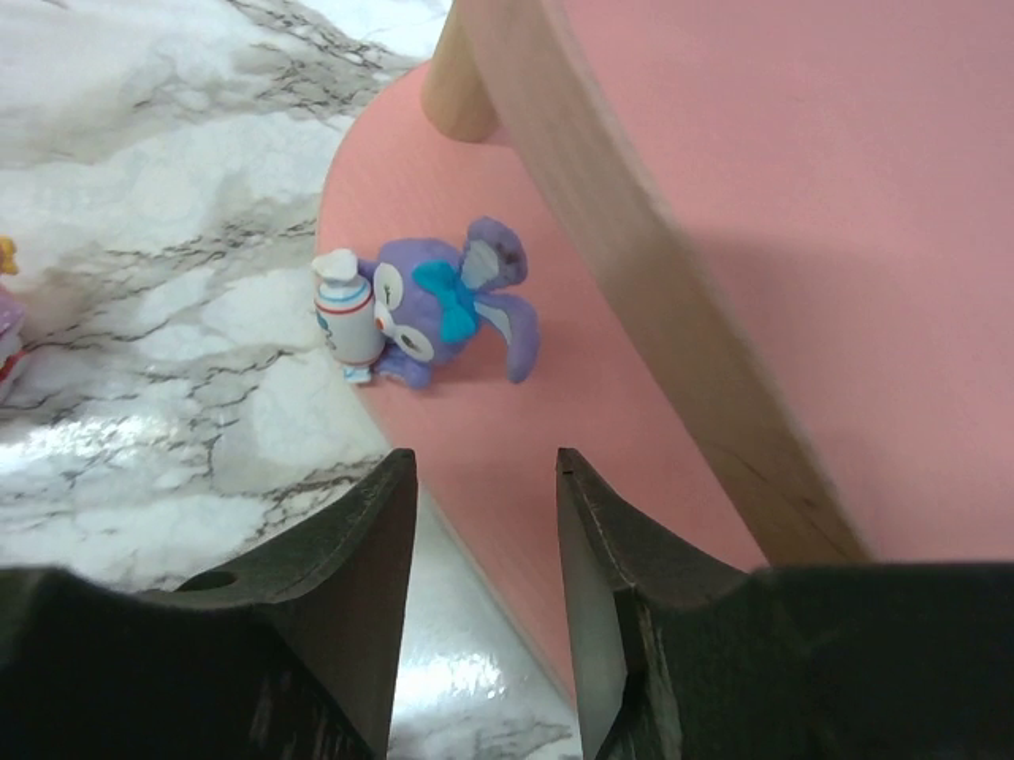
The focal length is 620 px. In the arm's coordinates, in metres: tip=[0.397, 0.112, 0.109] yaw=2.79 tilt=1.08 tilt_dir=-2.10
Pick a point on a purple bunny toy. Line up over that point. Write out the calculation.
Purple bunny toy: pixel (425, 314)
Going straight down, the gripper lands at: (485, 465)
Offset right in the picture: about -0.013 m
Offset up in the picture: about 0.039 m
Picture right, in the arm's axes = (cos(yaw), sin(yaw)) = (cos(2.79), sin(2.79)) = (-0.939, 0.344)
Picture up, in the arm's axes = (-sin(yaw), cos(yaw)) = (-0.344, -0.939)
Move = offset right * picture right + offset up * picture up = -0.013 * (-0.939, 0.344) + 0.039 * (-0.344, -0.939) = (-0.001, -0.041) m
Goal = tip + move = (0.397, 0.112) + (-0.001, -0.041) = (0.396, 0.071) m
Distance to move = sqrt((-0.001)^2 + (-0.041)^2) = 0.041 m
Lined up before moving (within 0.02 m)? 0.041 >= 0.02, so no
